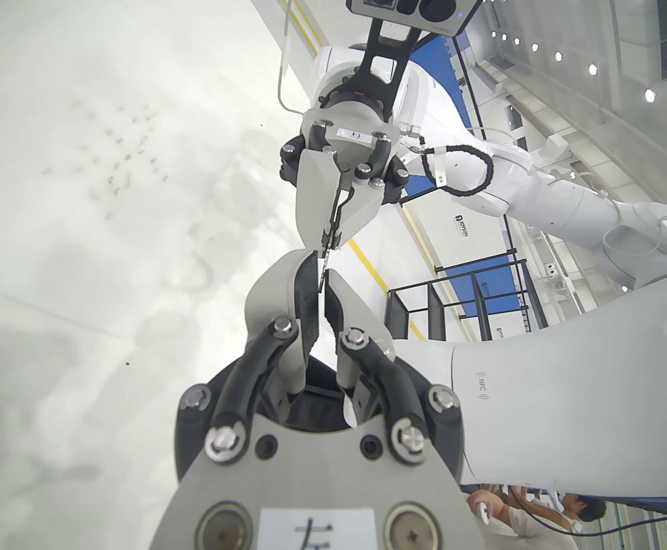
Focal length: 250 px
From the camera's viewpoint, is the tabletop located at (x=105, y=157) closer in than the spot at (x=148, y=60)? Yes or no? yes
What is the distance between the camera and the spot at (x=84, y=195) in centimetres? roughly 18.5 cm
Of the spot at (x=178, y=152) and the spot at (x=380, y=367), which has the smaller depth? the spot at (x=380, y=367)
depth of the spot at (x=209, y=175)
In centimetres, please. roughly 29.0 cm
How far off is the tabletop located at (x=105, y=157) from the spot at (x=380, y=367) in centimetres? roughly 27.2 cm
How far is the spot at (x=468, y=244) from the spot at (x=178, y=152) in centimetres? roughly 426.4 cm
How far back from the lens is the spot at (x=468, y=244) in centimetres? roughly 379.2 cm
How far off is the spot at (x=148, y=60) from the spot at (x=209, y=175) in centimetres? roughly 13.4 cm
